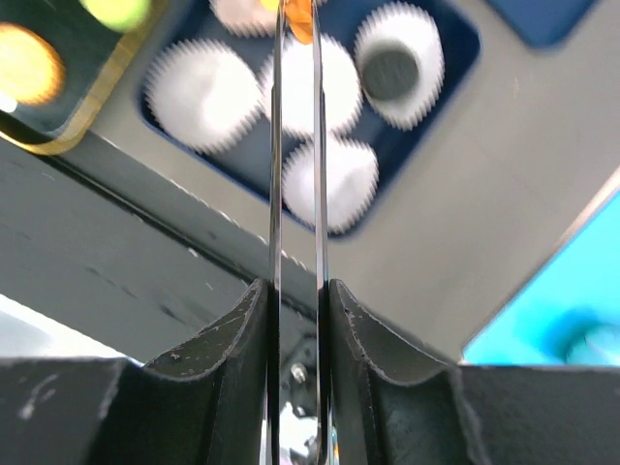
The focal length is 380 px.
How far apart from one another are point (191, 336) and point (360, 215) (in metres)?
0.188

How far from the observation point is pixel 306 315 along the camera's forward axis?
14.34 inches

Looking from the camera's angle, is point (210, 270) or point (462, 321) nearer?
point (210, 270)

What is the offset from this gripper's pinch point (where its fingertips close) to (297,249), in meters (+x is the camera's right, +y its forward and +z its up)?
(-0.007, 0.194, 0.008)

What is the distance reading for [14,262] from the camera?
30.5 centimetres

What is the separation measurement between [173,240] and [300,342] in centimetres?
15.0

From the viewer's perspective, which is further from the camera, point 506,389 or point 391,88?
point 391,88

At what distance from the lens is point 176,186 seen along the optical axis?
31.7 centimetres

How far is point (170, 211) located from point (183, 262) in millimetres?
46

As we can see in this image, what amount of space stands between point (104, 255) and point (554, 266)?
427 mm

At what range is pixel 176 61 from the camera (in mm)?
276

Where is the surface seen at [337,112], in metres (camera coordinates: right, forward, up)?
(0.021, 0.291, 0.094)

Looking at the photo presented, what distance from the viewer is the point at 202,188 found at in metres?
0.318

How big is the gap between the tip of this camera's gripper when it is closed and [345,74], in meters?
0.198

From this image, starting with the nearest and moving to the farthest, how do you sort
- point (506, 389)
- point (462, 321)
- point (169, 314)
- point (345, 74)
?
point (506, 389), point (345, 74), point (169, 314), point (462, 321)

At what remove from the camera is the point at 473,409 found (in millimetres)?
31

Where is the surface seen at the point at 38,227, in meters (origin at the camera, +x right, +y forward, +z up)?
(-0.219, 0.302, 0.007)

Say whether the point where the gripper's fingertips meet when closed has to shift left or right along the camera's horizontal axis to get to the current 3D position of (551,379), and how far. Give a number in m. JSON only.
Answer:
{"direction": "right", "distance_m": 0.025}

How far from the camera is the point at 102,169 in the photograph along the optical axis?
31.2cm

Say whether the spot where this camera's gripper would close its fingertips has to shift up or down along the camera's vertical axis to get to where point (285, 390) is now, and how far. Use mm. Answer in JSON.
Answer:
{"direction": "down", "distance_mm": 130}

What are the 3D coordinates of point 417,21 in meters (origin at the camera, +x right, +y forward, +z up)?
(0.080, 0.282, 0.161)

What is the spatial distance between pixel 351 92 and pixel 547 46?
190 millimetres

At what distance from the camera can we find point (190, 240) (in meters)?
0.339

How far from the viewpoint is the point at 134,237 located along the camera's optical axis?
0.318 meters

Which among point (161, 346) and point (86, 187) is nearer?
point (86, 187)

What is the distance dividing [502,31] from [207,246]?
317 millimetres

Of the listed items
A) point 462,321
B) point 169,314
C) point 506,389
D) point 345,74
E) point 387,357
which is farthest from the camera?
point 462,321
